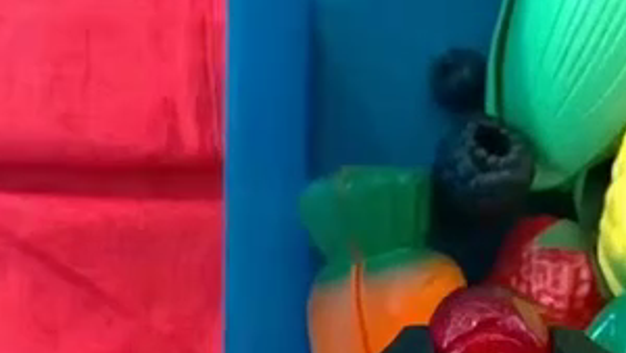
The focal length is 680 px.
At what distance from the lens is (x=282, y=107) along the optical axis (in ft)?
0.492

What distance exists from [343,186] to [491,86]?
44 mm

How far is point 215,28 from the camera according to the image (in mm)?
180

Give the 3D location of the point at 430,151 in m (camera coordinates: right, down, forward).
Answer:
(0.031, -0.007, 0.177)

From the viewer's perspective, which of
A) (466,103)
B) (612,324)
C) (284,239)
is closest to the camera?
(612,324)

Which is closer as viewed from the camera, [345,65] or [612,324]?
[612,324]

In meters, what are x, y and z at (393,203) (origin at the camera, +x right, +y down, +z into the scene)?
(0.018, 0.006, 0.145)

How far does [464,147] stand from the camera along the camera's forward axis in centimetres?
14.4

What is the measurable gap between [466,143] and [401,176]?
0.051ft

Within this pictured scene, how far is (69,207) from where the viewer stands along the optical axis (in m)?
0.184

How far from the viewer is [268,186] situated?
0.138 meters

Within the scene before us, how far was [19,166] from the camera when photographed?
18.5 centimetres

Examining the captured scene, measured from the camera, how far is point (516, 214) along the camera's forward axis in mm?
152

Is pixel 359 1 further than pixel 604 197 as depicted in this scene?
Yes

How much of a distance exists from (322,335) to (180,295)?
0.168 ft

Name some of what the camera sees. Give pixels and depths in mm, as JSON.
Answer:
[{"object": "tupperware", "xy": [268, 176], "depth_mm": 138}, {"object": "carrot", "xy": [372, 312], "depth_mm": 139}]

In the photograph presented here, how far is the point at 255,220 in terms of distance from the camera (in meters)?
0.129

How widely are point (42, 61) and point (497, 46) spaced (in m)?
0.113
